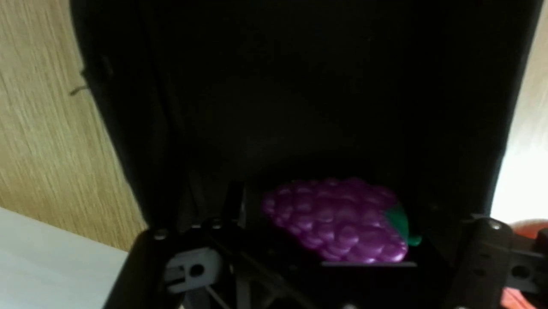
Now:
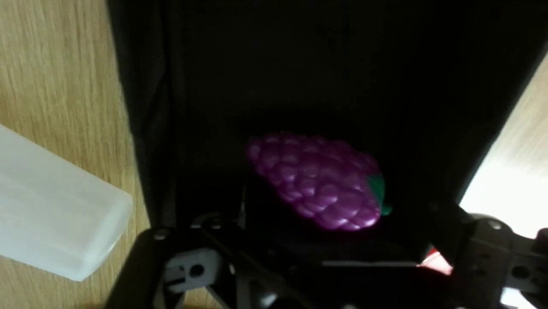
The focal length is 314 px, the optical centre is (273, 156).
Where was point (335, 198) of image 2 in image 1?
[356, 239]
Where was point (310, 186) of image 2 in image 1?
[329, 230]
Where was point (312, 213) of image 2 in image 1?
[338, 257]
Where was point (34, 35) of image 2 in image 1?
[63, 143]
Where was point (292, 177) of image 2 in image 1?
[309, 224]
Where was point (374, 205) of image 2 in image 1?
[398, 239]
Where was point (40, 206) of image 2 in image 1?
[85, 292]
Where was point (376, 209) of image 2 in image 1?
[402, 243]
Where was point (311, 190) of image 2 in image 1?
[331, 235]
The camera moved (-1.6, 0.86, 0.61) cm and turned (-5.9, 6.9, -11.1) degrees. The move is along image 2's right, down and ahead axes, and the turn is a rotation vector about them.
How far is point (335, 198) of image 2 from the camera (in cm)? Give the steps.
Match in image 1: (356, 239)
Lens distortion: small
Without the rotation = (356, 239) rotated by (5.9, -6.9, 11.1) degrees = (302, 214)
Shift in x = 302 − 335 = -33 px
Pixels from centre = 302 − 273 = 29 px
Depth = (focal length × move right − pixels from centre × move ahead) / shift = (314 × (-1.6) − 29 × 0.61) / (-33) = (-502.4 − 17.69) / (-33) = -520.09 / (-33) = 15.8 cm
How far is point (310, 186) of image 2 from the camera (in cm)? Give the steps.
Match in image 1: (329, 230)
Lens distortion: small
Without the rotation = (329, 230) rotated by (5.9, -6.9, 11.1) degrees = (278, 202)
Shift in x = 278 − 310 = -32 px
Pixels from centre = 278 − 273 = 5 px
Depth = (focal length × move right − pixels from centre × move ahead) / shift = (314 × (-1.6) − 5 × 0.61) / (-32) = (-502.4 − 3.05) / (-32) = -505.45 / (-32) = 15.8 cm
